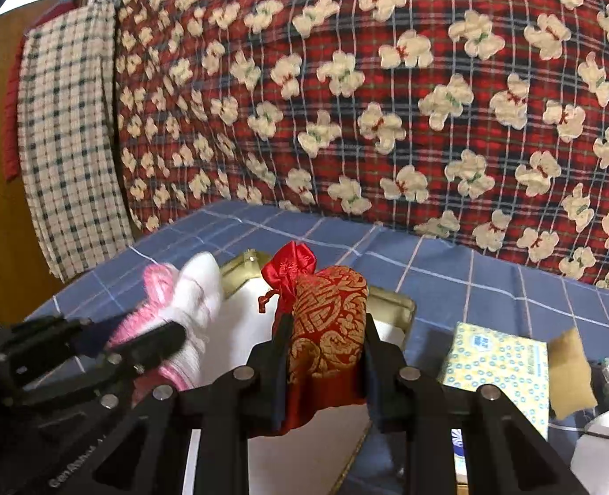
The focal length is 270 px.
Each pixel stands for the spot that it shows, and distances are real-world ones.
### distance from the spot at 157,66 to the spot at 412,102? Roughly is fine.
Approx. 25 inches

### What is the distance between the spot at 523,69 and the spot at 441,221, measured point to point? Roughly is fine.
Approx. 11 inches

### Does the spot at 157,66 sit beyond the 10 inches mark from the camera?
Yep

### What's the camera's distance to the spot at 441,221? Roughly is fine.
Approx. 15 inches

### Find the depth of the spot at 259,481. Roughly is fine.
Approx. 5 inches

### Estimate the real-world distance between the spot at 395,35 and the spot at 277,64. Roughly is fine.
Approx. 8 inches

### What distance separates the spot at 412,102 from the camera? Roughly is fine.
Approx. 12 inches

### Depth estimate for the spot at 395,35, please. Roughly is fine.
Approx. 11 inches

